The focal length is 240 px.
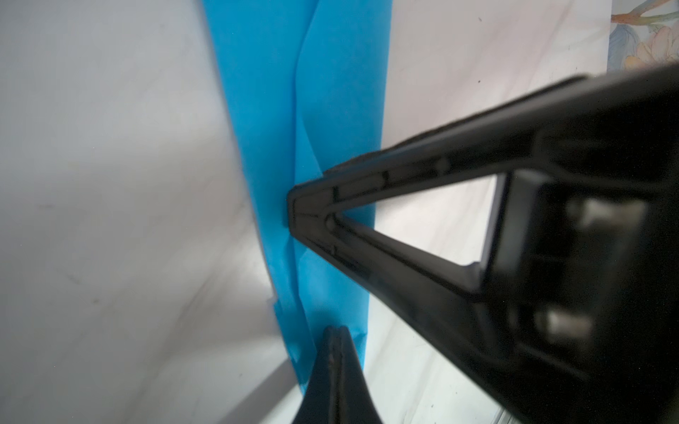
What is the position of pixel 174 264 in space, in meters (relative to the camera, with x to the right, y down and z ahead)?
(-0.043, 0.014, 0.063)

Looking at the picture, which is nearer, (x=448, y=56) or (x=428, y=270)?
(x=428, y=270)

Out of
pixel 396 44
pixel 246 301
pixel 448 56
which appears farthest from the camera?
pixel 448 56

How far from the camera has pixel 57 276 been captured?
51mm

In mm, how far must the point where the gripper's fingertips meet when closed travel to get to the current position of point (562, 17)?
324

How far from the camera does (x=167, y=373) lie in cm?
6.6

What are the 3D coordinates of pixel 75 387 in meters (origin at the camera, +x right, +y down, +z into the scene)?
(-0.060, 0.039, 0.055)

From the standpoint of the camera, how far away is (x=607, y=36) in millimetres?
335

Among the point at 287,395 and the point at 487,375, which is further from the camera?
the point at 287,395

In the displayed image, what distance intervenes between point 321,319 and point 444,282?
0.163 feet

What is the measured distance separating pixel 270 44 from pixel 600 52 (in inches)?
18.76

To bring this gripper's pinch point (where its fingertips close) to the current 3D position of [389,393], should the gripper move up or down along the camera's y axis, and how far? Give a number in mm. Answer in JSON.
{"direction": "down", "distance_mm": 42}

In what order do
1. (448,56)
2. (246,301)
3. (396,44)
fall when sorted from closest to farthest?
(246,301) < (396,44) < (448,56)

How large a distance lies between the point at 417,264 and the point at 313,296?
0.042m

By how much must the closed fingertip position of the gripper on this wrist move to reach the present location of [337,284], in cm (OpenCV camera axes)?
(0.1, -2.2, 0.2)

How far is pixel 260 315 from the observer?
0.080m

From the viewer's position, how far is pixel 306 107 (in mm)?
78

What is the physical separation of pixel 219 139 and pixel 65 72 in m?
0.030

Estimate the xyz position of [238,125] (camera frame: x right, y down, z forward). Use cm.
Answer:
(-2.8, -2.1, 6.7)

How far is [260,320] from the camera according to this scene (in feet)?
0.262

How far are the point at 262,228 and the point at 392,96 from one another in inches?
2.92

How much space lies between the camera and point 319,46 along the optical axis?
0.251ft

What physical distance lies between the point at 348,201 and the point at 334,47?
51 millimetres

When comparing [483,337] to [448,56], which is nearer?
[483,337]

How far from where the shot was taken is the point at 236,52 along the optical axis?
0.064 m

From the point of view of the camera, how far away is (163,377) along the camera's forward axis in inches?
2.56

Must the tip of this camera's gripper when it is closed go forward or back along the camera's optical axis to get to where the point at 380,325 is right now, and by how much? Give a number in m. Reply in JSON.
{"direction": "forward", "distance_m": 0.022}
